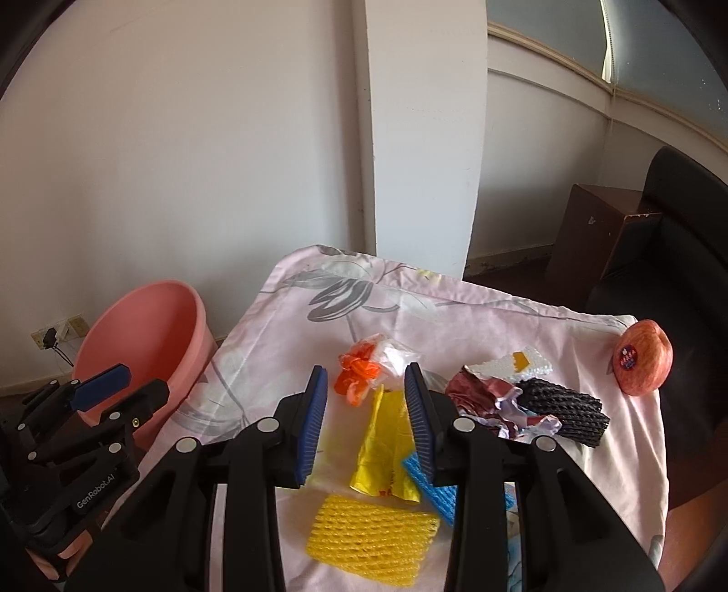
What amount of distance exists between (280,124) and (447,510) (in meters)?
0.67

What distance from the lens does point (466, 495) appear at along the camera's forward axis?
0.167 feet

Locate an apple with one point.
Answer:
[644, 357]

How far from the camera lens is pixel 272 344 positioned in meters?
0.28

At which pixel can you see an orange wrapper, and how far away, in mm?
(357, 370), 209 mm

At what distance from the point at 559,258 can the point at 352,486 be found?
0.78 metres

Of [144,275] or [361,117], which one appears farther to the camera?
[144,275]

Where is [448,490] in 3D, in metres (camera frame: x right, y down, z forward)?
(0.054, 0.125, 0.146)

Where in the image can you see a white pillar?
(422, 136)

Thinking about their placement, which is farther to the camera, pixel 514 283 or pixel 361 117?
pixel 514 283

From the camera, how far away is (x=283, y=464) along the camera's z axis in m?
0.07

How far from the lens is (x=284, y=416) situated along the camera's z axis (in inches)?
3.40

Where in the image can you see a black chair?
(673, 218)

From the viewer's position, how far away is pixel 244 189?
0.57m

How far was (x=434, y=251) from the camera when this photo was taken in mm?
705

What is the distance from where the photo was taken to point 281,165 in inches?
22.09

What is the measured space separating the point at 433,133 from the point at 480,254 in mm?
714

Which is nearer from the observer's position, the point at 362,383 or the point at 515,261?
the point at 362,383

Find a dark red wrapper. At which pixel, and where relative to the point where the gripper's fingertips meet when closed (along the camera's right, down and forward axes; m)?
[482, 396], offset (0.083, 0.034, 0.053)

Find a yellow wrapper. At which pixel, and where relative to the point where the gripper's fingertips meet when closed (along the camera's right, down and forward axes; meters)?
(384,446), offset (0.013, 0.073, 0.059)

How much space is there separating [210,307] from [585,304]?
3.466ft

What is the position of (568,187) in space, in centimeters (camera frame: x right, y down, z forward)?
(95.6, -52.6, 98.0)

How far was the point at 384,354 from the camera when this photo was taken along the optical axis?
212mm
